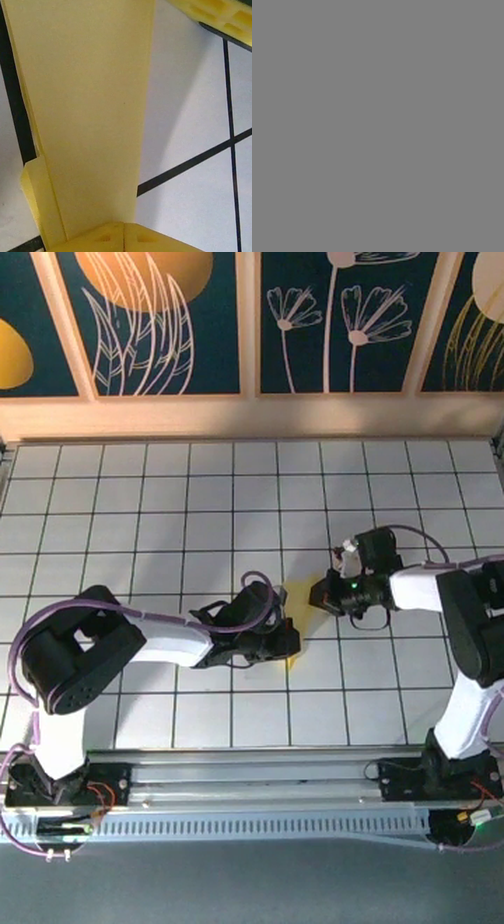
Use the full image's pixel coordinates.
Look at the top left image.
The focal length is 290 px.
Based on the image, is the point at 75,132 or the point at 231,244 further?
the point at 231,244

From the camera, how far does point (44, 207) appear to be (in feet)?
0.251

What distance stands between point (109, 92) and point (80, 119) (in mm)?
14

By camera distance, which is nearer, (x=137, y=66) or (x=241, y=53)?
(x=137, y=66)

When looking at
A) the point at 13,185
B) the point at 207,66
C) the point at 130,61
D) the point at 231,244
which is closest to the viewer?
the point at 13,185

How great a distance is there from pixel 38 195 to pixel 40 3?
0.050 m

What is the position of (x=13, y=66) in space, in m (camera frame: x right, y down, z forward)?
(-0.028, -0.015, 0.070)

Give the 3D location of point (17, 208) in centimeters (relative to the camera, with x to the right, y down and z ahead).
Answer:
(-2.8, 2.1, 7.2)

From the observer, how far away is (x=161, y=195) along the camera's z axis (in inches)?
4.29

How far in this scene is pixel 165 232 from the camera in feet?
0.367

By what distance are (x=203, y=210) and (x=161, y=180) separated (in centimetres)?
3.4

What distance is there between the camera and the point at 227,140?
13.9cm

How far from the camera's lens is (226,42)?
0.435 ft

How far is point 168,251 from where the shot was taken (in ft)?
0.236

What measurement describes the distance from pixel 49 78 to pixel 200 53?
70 mm

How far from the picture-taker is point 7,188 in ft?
0.231

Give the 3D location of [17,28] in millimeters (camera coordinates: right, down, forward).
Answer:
(-27, -24, 70)

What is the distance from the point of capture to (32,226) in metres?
0.075

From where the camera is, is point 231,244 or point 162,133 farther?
point 231,244

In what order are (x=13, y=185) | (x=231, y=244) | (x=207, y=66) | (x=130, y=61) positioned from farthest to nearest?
(x=231, y=244)
(x=207, y=66)
(x=130, y=61)
(x=13, y=185)

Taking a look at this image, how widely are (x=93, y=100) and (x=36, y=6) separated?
29mm

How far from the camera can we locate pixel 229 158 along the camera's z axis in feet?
0.460

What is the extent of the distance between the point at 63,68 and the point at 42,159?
0.084 feet
